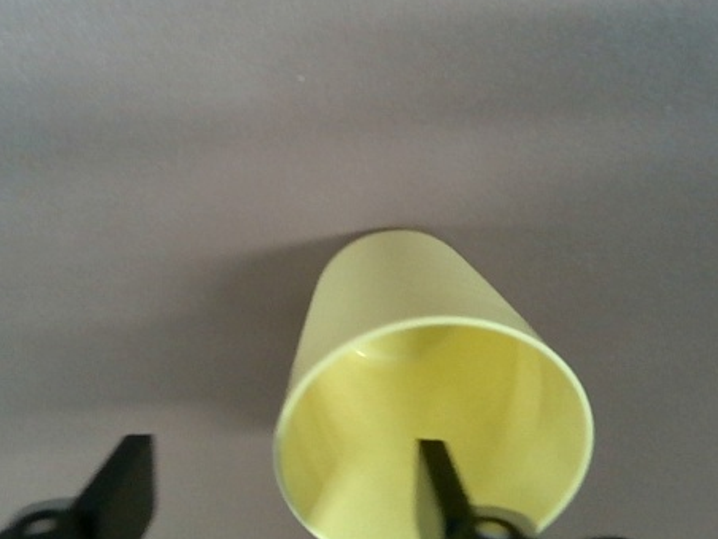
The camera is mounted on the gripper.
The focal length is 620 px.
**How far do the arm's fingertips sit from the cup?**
The gap between the jaw tips and the cup is about 0.079 m.

